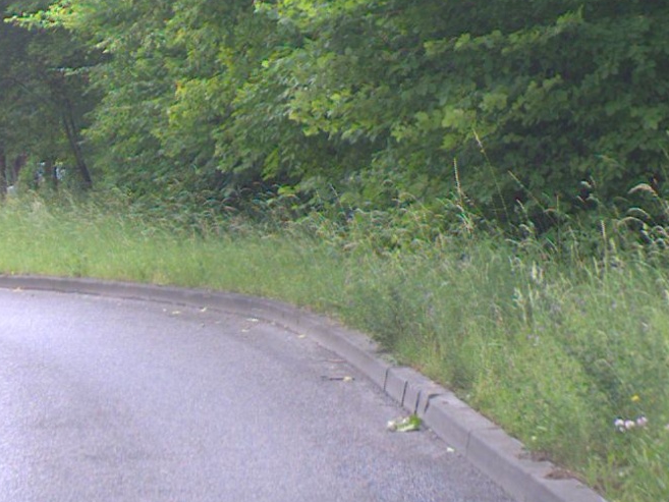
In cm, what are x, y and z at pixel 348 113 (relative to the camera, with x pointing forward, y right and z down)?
(2661, 11, -104)

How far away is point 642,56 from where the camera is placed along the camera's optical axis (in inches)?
958

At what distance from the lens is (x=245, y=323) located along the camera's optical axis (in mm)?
26890

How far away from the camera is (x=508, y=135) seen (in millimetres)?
25100

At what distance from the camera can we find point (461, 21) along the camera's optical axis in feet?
83.8

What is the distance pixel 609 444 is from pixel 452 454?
6.26 feet

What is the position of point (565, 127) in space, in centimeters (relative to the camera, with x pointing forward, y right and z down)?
(2626, 173, -92)

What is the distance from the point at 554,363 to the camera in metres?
17.7

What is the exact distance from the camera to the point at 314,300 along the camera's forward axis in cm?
2721

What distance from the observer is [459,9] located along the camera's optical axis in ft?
82.8

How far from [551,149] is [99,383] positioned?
18.4ft

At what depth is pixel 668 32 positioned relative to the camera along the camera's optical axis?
956 inches

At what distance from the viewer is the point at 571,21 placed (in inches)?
964

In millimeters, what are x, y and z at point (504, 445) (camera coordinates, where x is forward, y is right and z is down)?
(15853, 769, 876)

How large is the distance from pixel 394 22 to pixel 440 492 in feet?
40.4

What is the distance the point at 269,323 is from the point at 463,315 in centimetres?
836
